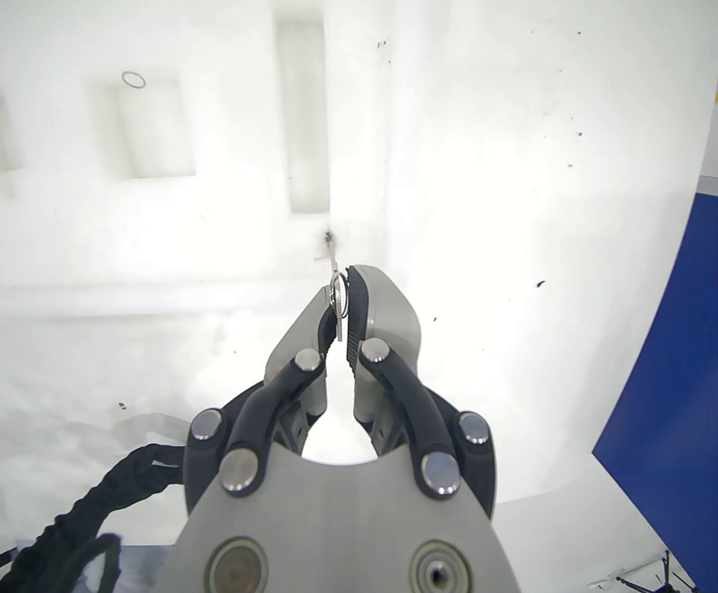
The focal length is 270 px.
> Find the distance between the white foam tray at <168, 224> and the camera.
18.3 centimetres.
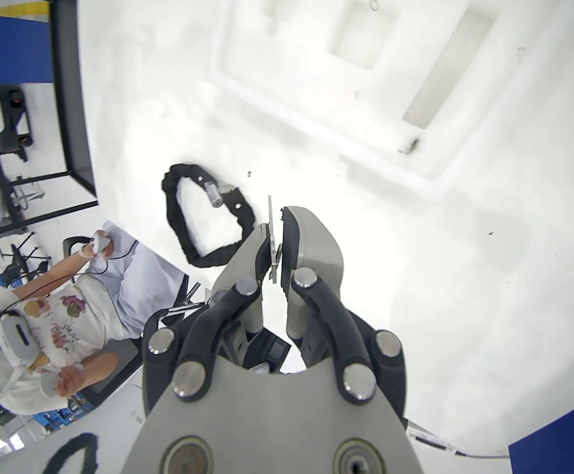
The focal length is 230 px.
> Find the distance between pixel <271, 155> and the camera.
31.3 centimetres.
